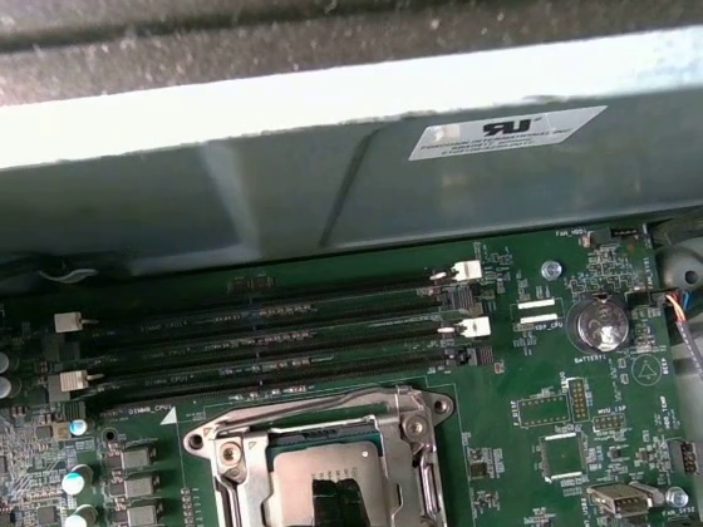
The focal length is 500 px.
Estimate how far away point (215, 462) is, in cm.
18.2
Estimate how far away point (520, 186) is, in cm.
12.9
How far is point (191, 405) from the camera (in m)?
0.188
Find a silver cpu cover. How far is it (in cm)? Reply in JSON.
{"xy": [372, 437], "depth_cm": 18.4}
